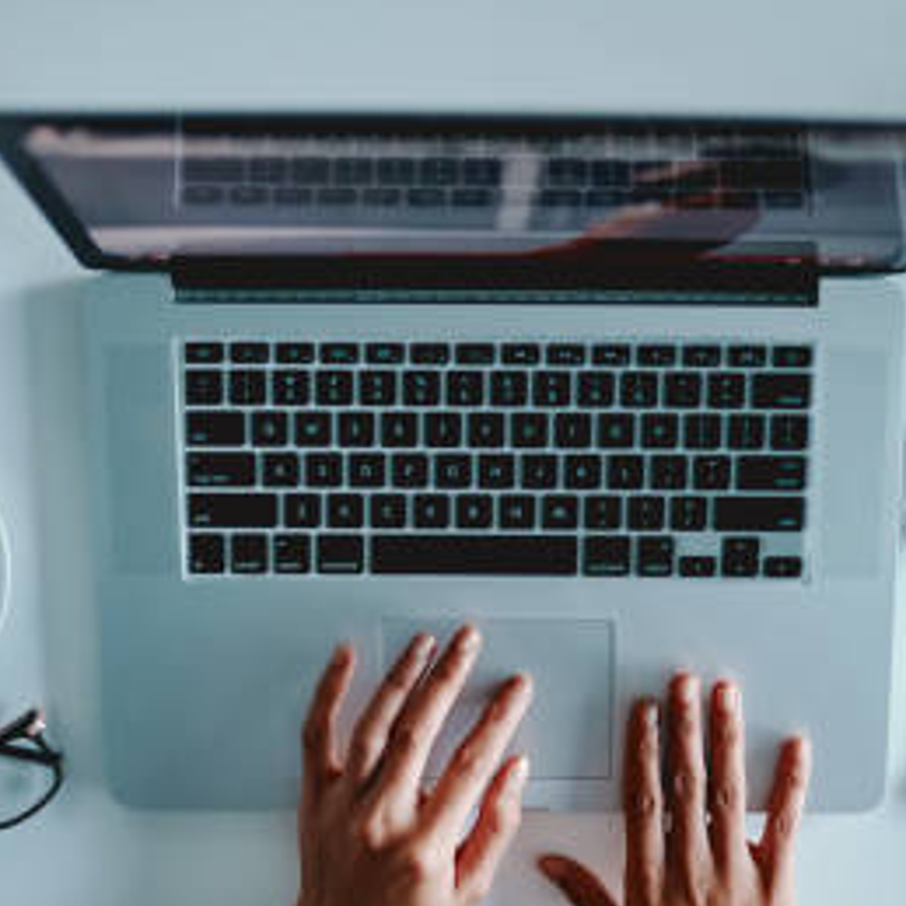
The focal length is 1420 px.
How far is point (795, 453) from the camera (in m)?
0.603
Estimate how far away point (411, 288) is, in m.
0.602
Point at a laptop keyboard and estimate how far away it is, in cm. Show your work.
Location: (494, 459)
Edge pixels: (187, 459), (809, 453)
Apparent size = √((809 - 187)² + (459 - 453)²) = 622 px
True size ≈ 26.5 cm
Distance = focal length × true size / apparent size = 1420 × 26.5 / 622 = 60.5 cm
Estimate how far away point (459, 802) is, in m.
0.594
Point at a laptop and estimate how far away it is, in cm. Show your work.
Location: (491, 418)
Edge pixels: (92, 439), (900, 386)
Apparent size = √((900 - 92)² + (439 - 386)²) = 810 px
True size ≈ 34.3 cm
Distance = focal length × true size / apparent size = 1420 × 34.3 / 810 = 60.1 cm
